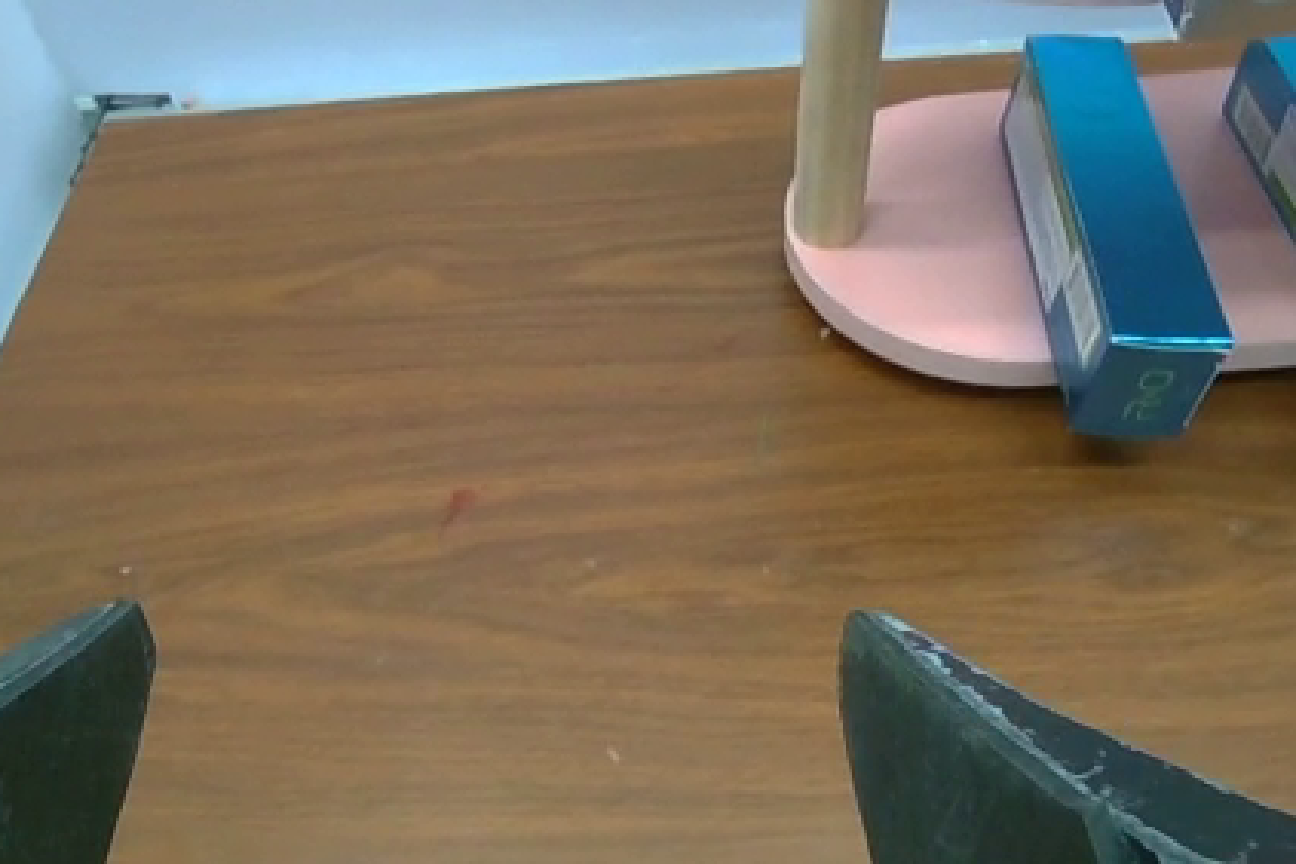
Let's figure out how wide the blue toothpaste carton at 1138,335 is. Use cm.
6.0
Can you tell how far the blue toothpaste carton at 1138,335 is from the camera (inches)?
15.6
